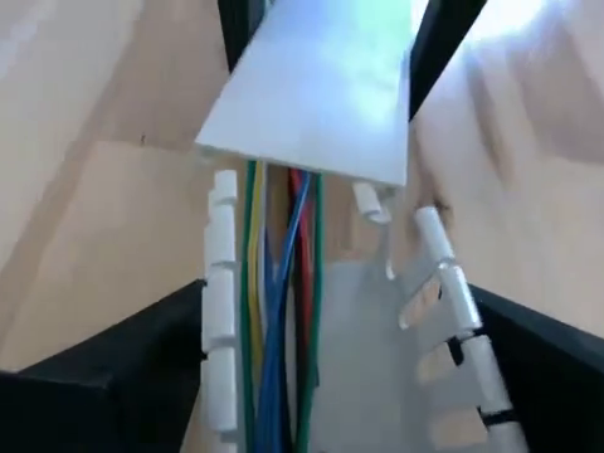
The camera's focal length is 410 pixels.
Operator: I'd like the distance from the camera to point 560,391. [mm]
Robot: approximately 68 mm
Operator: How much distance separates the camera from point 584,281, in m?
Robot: approximately 0.151 m
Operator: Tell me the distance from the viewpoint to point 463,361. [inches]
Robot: approximately 3.7 in
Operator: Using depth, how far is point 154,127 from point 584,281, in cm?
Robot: approximately 17.1 cm
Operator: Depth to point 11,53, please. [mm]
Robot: approximately 167 mm
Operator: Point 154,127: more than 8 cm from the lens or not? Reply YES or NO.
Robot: YES
